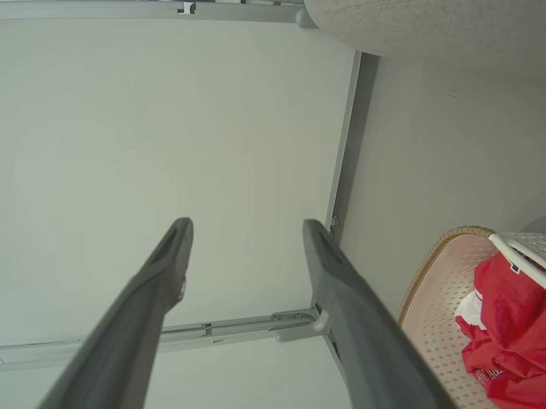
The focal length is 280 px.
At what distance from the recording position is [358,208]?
0.889m

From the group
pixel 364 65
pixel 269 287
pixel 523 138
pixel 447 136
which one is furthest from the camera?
pixel 269 287

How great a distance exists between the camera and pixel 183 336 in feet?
3.165

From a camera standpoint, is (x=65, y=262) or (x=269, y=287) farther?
(x=269, y=287)

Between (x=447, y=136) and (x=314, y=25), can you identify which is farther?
(x=314, y=25)

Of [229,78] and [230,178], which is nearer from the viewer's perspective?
[229,78]

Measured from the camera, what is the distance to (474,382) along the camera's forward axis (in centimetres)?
46.7

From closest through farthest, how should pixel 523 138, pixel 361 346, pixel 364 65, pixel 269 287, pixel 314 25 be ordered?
pixel 361 346, pixel 523 138, pixel 314 25, pixel 364 65, pixel 269 287

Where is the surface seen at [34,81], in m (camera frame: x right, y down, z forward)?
(-0.533, -0.279, 0.552)

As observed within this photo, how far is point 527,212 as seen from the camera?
44.7 cm

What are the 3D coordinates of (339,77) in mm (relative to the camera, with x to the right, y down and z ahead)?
(165, -320, 724)

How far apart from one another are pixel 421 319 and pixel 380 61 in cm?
60.3

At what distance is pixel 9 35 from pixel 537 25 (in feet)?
2.687

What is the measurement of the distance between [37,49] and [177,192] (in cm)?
45.0

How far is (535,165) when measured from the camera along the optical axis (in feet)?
1.416

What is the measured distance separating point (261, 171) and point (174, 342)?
63.3 centimetres

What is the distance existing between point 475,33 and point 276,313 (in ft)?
3.394

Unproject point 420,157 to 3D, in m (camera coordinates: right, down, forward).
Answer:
(0.314, -0.101, 0.640)

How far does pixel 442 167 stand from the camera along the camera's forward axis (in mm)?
588

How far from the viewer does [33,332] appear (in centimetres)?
84.7

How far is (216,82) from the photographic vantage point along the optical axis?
65.8 cm

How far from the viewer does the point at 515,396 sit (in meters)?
0.407

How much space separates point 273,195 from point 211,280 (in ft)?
1.194
